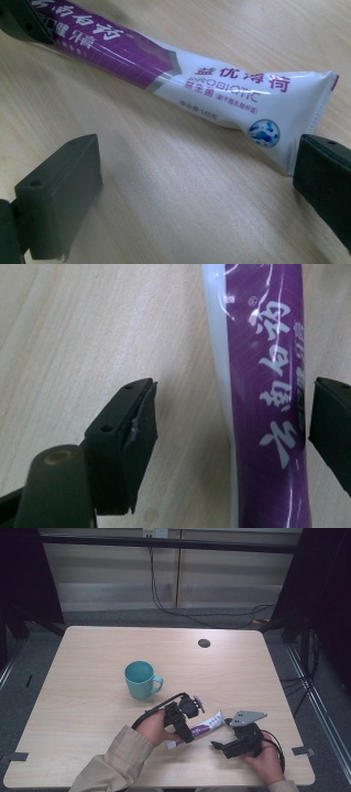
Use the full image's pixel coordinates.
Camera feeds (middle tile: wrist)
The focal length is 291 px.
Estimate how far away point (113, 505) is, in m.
0.070
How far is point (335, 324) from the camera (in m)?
0.127
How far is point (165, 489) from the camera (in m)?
0.120
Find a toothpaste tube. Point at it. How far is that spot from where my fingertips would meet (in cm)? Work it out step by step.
Where the fingertips would meet: at (232, 397), depth ≈ 11.2 cm
Toothpaste tube: at (264, 386), depth ≈ 9.4 cm
Forward = object depth − fingertip depth = 9.4 − 11.2 = -1.8 cm
Right of the fingertips ≈ 0.9 cm
Down from the fingertips ≈ -0.5 cm
Total distance = √(forward² + right² + down²) = √((-1.8)² + 0.9² + (-0.5)²) = 2.1 cm
